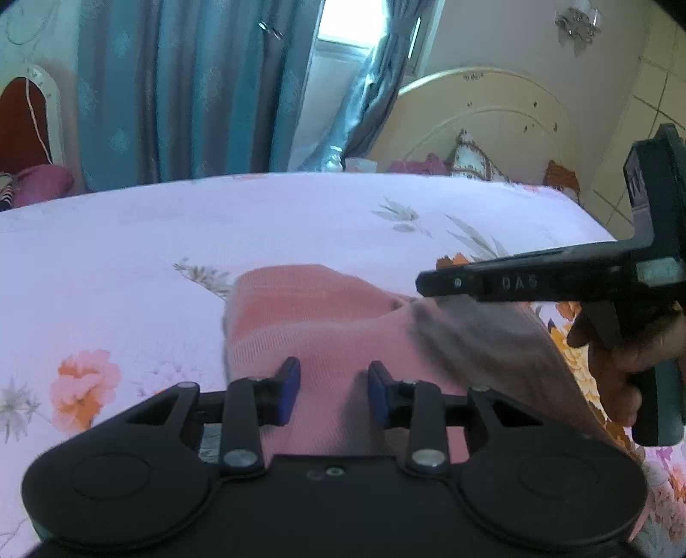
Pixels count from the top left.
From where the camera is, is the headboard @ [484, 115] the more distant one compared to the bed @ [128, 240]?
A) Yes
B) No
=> A
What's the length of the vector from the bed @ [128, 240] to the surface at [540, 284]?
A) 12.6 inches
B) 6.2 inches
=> A
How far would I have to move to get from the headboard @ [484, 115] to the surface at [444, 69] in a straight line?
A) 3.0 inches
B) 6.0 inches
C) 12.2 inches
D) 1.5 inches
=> C
